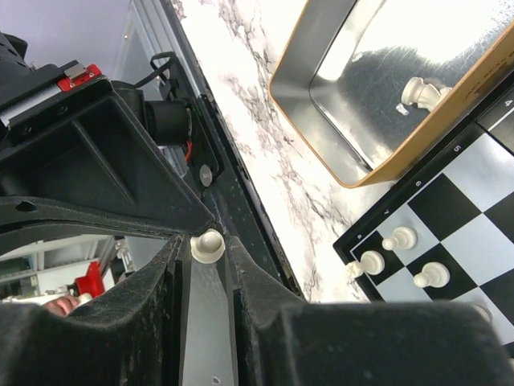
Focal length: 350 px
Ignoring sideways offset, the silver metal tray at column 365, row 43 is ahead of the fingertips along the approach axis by 0.168 meters.
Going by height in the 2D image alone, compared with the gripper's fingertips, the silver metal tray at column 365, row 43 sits higher.
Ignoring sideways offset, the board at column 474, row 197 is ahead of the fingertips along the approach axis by 0.045 meters.
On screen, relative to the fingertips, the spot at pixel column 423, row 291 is lower.
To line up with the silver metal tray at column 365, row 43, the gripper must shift right.
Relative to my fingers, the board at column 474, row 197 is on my right.
